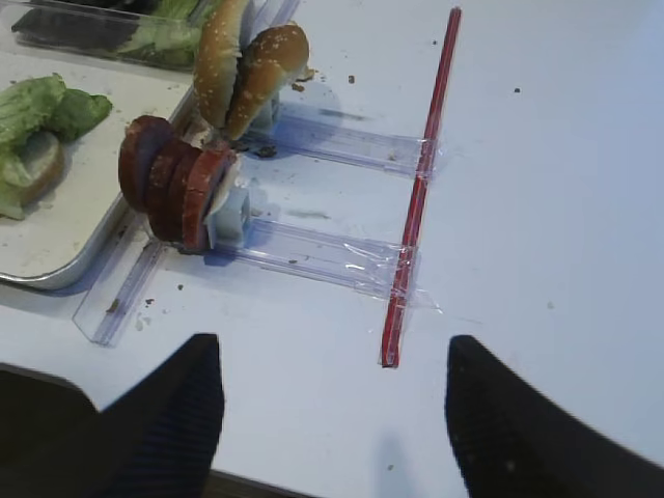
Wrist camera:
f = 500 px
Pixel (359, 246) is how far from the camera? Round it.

35 cm from the camera.

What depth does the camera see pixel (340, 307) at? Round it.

32 cm from the camera.

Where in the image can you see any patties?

(176, 191)

